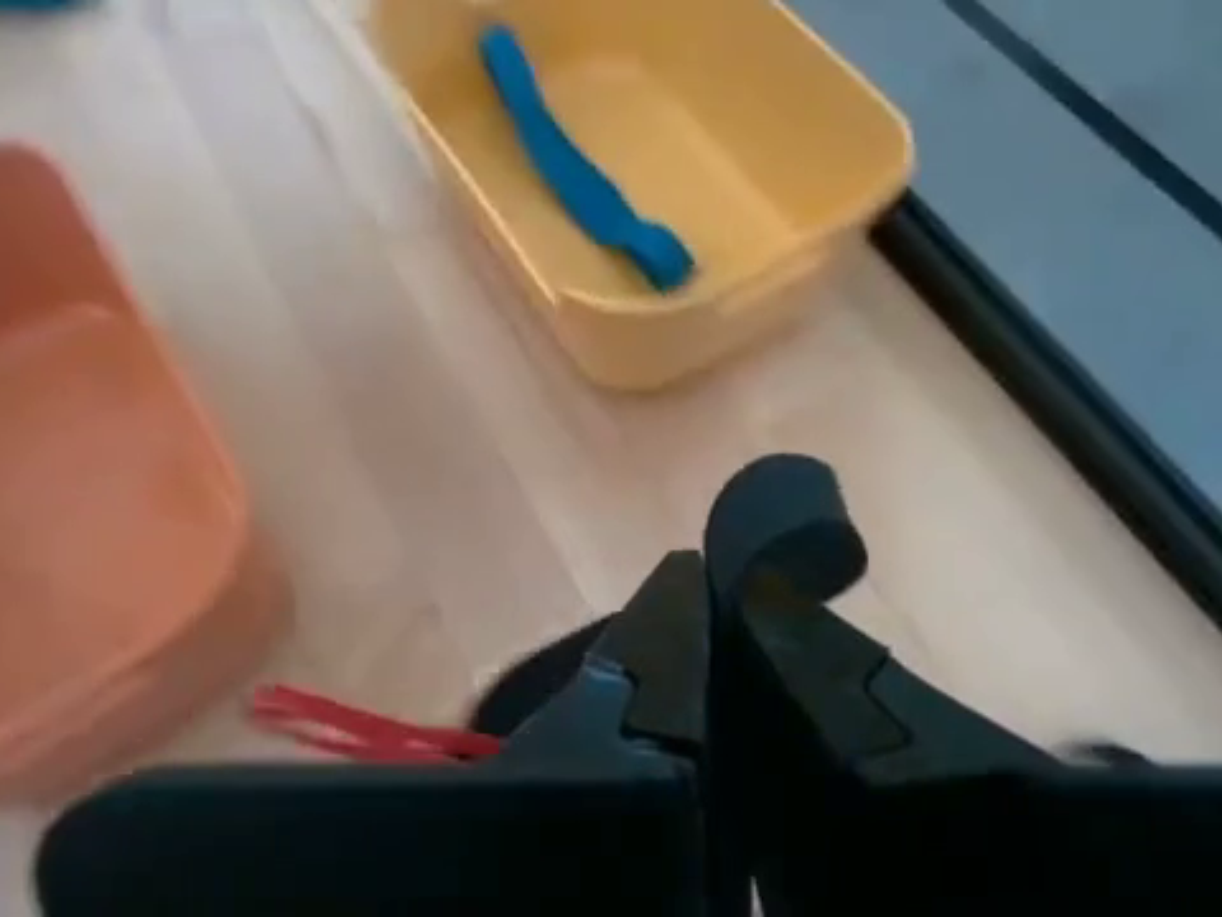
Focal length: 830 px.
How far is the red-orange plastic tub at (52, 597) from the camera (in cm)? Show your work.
True size ~ 20.8 cm
Opposite edges: (45, 161), (45, 798)
Size in the image = 798 - 161 = 637 px
Depth = focal length * true size / size in the image = 830 * 20.8 / 637 = 27.1 cm
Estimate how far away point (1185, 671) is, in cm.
28.9
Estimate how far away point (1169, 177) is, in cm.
153.8
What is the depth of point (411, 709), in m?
0.28
